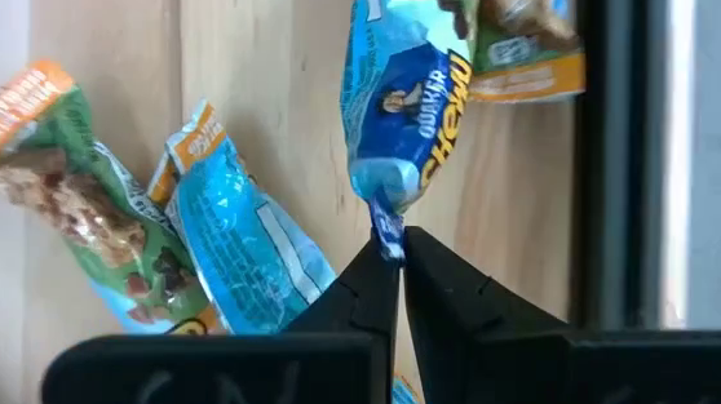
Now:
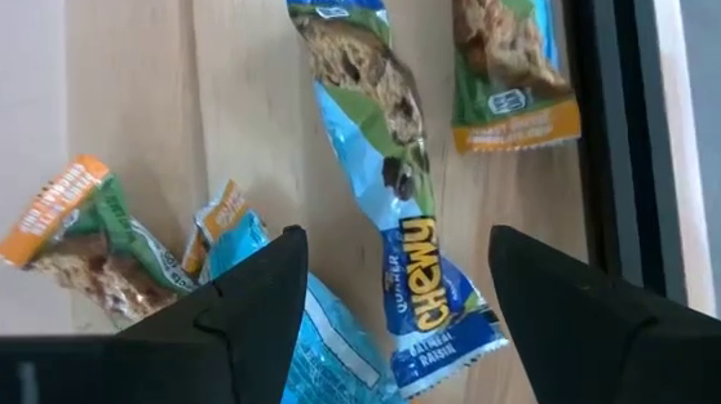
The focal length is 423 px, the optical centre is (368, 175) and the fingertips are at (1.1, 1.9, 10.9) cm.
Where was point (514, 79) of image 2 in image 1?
[521, 26]
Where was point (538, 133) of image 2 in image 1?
[538, 87]
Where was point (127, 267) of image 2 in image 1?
[87, 188]
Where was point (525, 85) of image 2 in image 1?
[531, 34]
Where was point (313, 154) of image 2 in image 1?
[299, 90]
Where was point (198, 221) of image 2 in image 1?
[169, 148]
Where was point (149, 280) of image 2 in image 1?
[111, 205]
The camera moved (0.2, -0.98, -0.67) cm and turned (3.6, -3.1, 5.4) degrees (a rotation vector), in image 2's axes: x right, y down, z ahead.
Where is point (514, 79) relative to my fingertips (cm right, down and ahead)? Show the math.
Same point in image 1: (521, 26)
Lens distortion: small
Without the rotation = (521, 26) rotated by (-3.6, 3.1, -5.4) degrees = (530, 38)
Shift in y = 38 − 79 = -41 px
Pixels from centre = 38 − 175 = -137 px
Depth = (focal length × move down − pixels from centre × move ahead) / shift = (423 × (-0.98) − (-137) × (-0.67)) / (-41) = (-414.54 − 91.79) / (-41) = -506.33 / (-41) = 12.3 cm
Right of the camera = (x − centre x) × depth / focal length = (514 − 368) × 12.3 / 423 = 4.2 cm
Down from the camera = (y − centre y) × depth / focal length = (79 − 175) × 12.3 / 423 = -2.8 cm
Offset = (right, down, depth) − fingertips = (4.2, -2.8, 12.3) − (1.1, 1.9, 10.9) = (3.1, -4.7, 1.4) cm
Would closing now pinch that exact spot? no
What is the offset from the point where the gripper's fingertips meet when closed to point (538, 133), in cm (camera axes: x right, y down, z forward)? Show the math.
Same point in image 1: (538, 87)
Lens distortion: small
Without the rotation = (538, 87) rotated by (-3.6, 3.1, -5.4) degrees = (555, 96)
Shift in y = 96 − 133 = -37 px
Pixels from centre = 96 − 175 = -79 px
Depth = (focal length × move down − pixels from centre × move ahead) / shift = (423 × (-0.98) − (-79) × (-0.67)) / (-37) = (-414.54 − 52.93) / (-37) = -467.47 / (-37) = 12.6 cm
Right of the camera = (x − centre x) × depth / focal length = (538 − 368) × 12.6 / 423 = 5.1 cm
Down from the camera = (y − centre y) × depth / focal length = (133 − 175) × 12.6 / 423 = -1.3 cm
Offset = (right, down, depth) − fingertips = (5.1, -1.3, 12.6) − (1.1, 1.9, 10.9) = (4.0, -3.2, 1.7) cm
Would closing now pinch that exact spot? no
